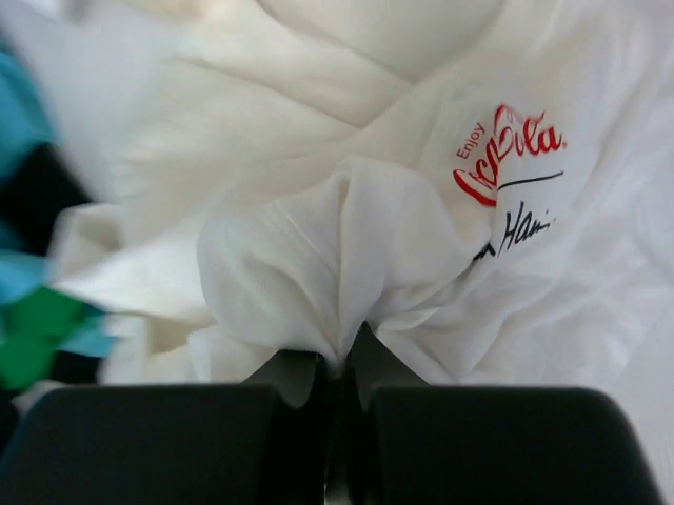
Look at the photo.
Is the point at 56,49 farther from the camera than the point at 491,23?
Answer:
Yes
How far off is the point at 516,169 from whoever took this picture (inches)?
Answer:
6.9
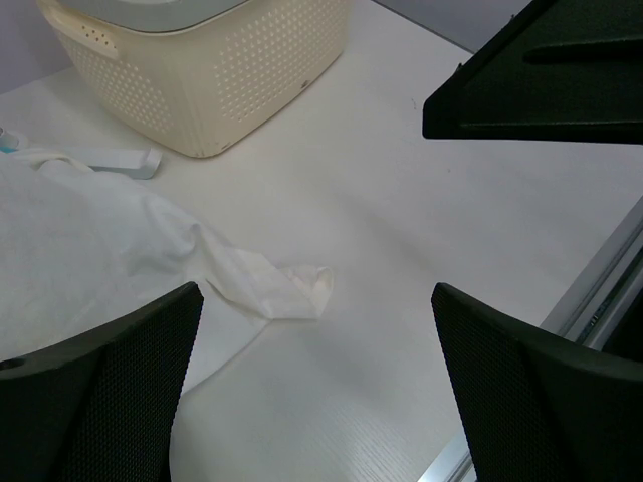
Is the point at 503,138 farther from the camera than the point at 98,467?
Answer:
Yes
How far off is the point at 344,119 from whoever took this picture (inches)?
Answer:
21.1
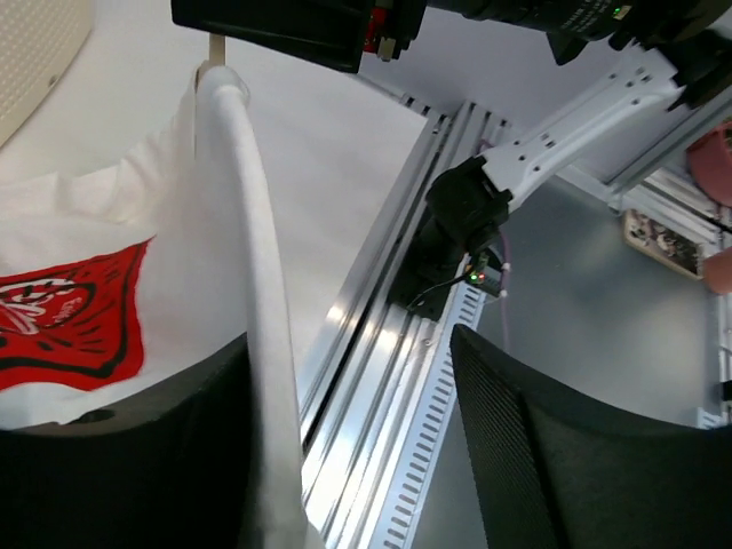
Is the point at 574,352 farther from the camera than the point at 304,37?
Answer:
Yes
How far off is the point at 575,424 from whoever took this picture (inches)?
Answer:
2.7
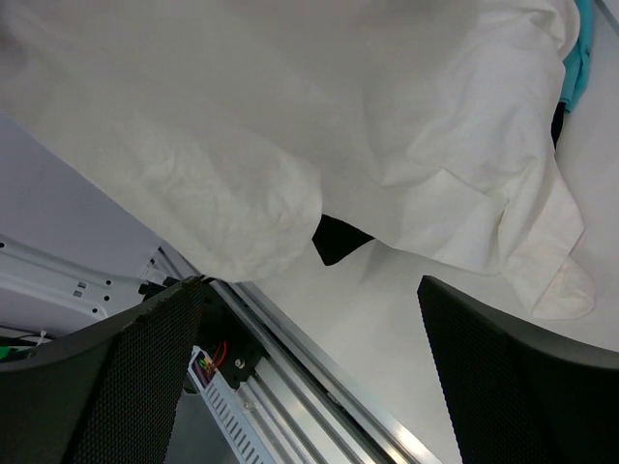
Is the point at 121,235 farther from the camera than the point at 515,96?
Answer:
Yes
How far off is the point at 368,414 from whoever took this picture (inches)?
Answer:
15.4
